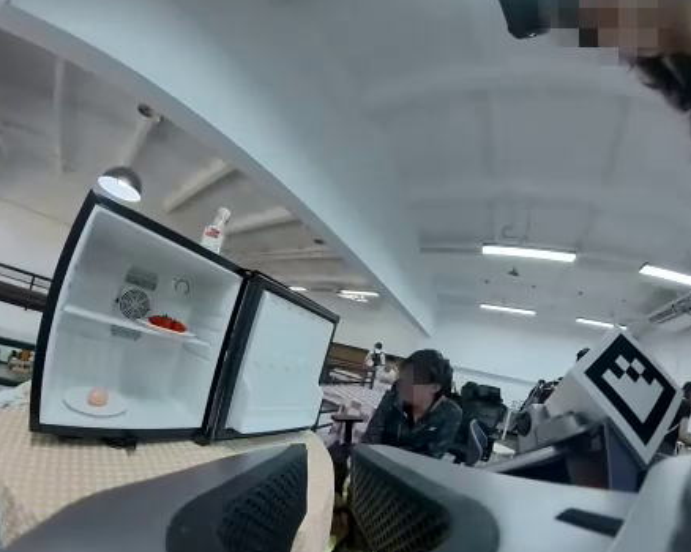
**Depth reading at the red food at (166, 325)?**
0.48 metres.

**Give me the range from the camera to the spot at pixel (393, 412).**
1.01 metres.

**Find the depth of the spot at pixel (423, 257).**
4.99 metres.

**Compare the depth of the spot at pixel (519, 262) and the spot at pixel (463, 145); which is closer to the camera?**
The spot at pixel (463, 145).

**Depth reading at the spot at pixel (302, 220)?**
2.22 metres.

